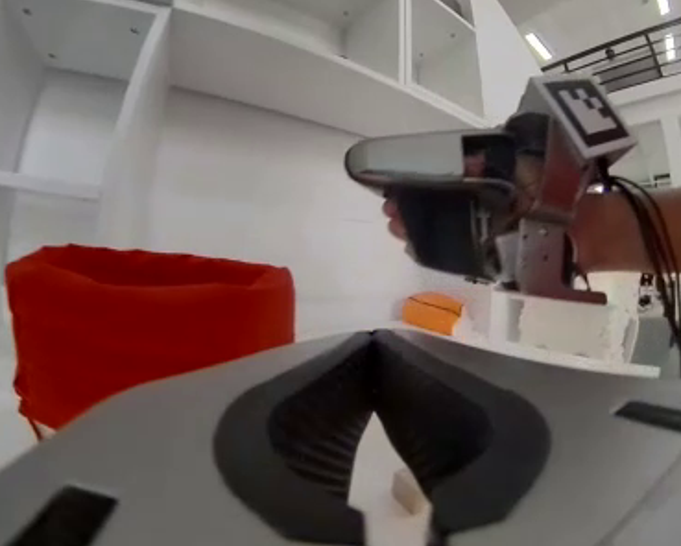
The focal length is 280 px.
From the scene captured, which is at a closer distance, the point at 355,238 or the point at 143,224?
the point at 143,224

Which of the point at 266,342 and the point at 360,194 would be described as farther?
the point at 360,194

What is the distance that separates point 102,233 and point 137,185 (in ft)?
0.486

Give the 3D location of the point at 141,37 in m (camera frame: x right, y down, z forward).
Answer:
(-0.295, -0.312, 0.256)

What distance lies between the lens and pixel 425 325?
65.8 centimetres

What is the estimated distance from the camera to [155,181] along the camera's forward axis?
451mm

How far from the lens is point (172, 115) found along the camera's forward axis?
0.436m

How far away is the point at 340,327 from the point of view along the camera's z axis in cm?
69.2

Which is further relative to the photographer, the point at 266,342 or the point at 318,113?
the point at 318,113

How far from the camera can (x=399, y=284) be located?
2.544 feet

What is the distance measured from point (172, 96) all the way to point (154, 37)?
23.1 cm

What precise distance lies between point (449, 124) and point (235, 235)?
0.517m

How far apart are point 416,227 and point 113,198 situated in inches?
12.55

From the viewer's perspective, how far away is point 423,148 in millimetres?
160

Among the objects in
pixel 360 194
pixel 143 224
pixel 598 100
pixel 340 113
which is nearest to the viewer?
pixel 598 100

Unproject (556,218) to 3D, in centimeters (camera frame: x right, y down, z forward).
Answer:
(14.1, -2.9, 15.3)

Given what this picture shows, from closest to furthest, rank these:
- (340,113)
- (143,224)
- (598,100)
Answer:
(598,100), (143,224), (340,113)

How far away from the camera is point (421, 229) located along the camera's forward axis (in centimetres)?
19.6

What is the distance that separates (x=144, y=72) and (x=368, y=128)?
479mm

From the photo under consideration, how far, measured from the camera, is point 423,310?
663 mm

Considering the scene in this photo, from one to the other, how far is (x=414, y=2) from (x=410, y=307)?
0.757 m

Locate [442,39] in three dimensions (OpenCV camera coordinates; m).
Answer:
(0.284, -0.628, 0.563)

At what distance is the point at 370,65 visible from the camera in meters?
0.479
